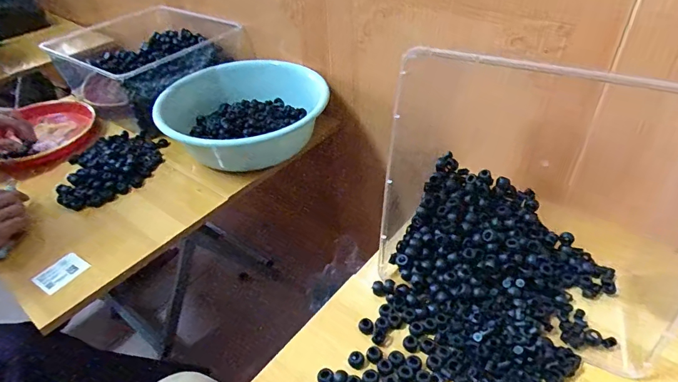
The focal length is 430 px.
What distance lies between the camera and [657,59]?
1.596ft

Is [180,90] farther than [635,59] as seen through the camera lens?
Yes

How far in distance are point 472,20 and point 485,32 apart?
1.03 inches

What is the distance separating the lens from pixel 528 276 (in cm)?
51.3

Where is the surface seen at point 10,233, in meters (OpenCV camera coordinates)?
(-0.504, 0.065, 0.658)

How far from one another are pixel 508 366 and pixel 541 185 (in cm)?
30.4

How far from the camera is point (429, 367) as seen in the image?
18.08 inches

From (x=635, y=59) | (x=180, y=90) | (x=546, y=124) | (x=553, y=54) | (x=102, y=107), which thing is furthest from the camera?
(x=102, y=107)

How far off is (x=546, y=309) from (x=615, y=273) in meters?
0.125

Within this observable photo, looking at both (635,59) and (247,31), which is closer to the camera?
(635,59)

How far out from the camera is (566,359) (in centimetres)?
44.3

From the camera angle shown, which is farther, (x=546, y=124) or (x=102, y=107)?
(x=102, y=107)

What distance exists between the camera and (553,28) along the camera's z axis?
0.541 meters

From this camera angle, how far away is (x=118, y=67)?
1.015 metres

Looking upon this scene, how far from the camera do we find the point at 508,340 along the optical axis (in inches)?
17.87

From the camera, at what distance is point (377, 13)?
71.9 cm

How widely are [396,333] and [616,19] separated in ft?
1.448

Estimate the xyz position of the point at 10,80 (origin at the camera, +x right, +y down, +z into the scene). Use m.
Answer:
(-0.897, -0.301, 1.170)

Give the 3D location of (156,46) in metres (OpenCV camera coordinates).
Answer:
(-0.438, -0.348, 1.030)

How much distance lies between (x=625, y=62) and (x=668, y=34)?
0.047 metres

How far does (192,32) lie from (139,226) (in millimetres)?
538

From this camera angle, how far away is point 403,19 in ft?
2.308

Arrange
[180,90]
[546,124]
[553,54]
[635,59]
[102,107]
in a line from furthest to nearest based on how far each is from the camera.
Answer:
[102,107], [180,90], [546,124], [553,54], [635,59]
